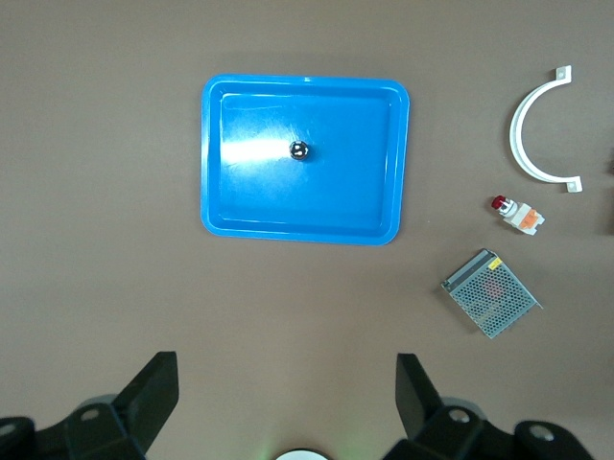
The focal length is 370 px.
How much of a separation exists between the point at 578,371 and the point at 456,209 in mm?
373

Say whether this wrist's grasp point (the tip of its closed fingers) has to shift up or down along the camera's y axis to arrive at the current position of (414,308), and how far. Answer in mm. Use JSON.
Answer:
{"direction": "down", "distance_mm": 70}

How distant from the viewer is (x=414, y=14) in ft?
1.934

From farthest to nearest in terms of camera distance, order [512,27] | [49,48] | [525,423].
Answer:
[49,48]
[512,27]
[525,423]

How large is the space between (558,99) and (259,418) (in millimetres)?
771

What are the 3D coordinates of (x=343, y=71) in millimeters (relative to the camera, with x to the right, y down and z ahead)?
(56, -268, 609)

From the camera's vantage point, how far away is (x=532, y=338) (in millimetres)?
659

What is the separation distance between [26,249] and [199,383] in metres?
0.410

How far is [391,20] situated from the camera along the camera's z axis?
0.593 meters

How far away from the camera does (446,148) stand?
0.618m

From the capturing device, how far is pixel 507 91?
0.598 metres

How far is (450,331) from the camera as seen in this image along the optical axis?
665mm

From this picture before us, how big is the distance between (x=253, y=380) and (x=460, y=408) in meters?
0.655

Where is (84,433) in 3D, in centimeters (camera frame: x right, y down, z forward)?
(-5.9, 5.2, 9.7)

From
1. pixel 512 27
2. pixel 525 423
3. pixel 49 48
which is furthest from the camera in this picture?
pixel 49 48

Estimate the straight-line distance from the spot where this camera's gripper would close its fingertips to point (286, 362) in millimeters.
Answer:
559

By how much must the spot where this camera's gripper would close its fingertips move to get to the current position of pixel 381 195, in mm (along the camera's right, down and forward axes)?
(132, -127, 471)

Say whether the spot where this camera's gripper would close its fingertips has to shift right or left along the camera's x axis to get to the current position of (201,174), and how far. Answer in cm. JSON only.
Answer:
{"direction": "left", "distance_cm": 17.2}

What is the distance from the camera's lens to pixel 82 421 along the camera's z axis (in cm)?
10.2

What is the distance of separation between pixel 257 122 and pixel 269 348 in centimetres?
40.7

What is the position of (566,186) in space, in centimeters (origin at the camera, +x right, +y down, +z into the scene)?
(42.7, -8.0, 61.4)

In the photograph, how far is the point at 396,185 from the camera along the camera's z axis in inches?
23.84

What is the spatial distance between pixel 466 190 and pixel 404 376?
0.556 meters

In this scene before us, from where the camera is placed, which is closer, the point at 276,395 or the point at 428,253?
the point at 428,253

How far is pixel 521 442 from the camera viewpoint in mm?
94

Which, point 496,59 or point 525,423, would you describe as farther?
point 496,59
